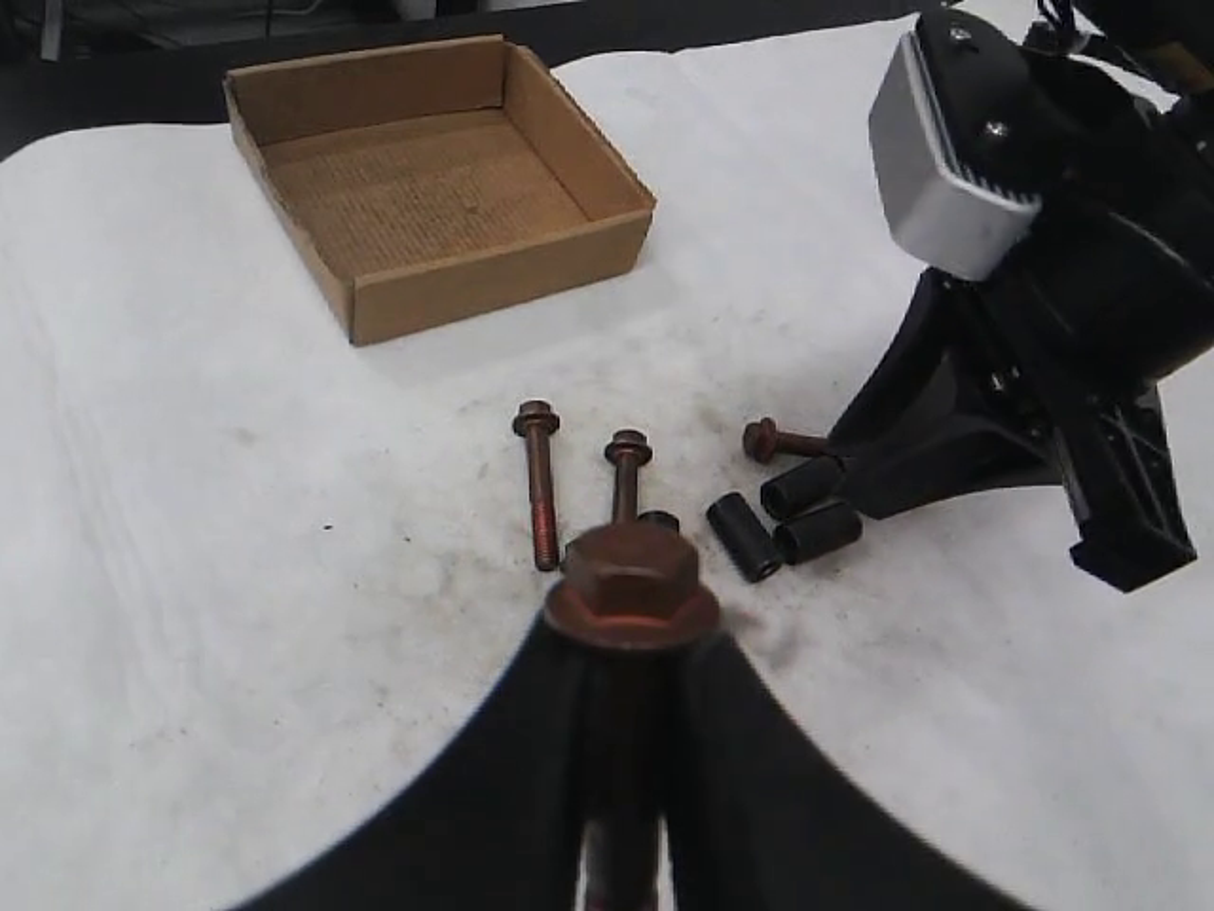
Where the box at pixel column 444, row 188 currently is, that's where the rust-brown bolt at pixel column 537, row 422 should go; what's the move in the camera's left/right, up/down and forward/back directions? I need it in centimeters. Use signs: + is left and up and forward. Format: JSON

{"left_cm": 5.6, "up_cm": 12.1, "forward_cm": 9.9}

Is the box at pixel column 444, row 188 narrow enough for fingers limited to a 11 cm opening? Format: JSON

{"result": false}

